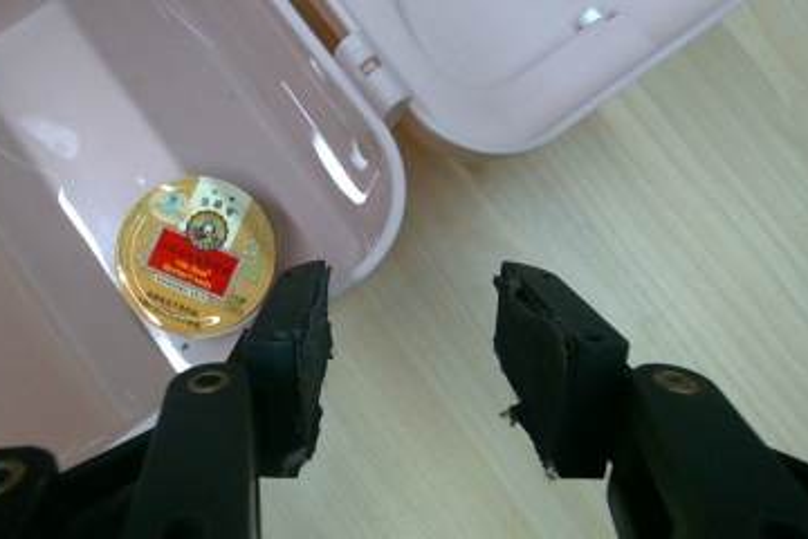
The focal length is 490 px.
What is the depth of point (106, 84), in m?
0.239
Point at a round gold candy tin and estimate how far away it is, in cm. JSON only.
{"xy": [196, 250], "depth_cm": 20.9}
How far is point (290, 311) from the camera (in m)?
0.083
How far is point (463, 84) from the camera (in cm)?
14.0
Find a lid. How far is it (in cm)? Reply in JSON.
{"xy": [510, 66], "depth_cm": 14.8}
